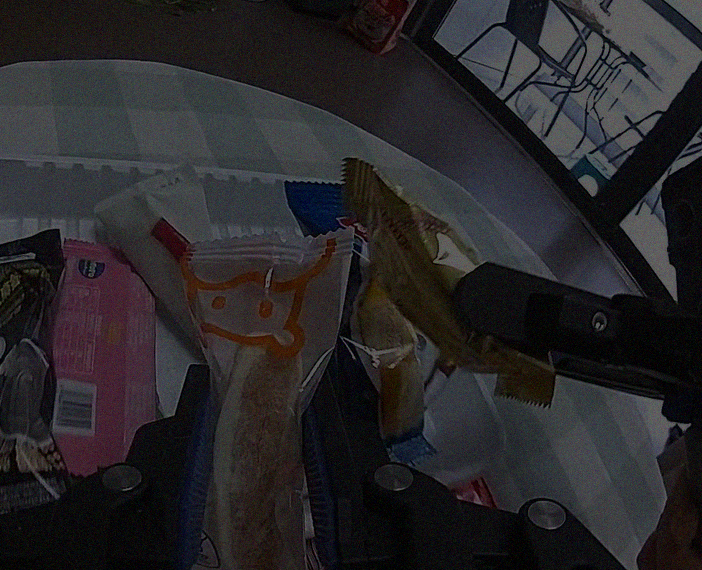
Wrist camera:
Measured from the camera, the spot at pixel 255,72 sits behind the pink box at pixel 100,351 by 127.7cm.
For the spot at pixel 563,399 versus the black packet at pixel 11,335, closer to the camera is the black packet at pixel 11,335.
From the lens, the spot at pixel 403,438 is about 21.9cm away.
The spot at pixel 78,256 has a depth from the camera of 21.4cm.
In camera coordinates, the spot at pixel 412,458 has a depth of 22.2cm.
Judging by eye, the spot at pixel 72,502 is 6.6cm from the camera.
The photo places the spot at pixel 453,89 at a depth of 235.3cm.
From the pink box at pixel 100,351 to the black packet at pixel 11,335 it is 3.9cm.
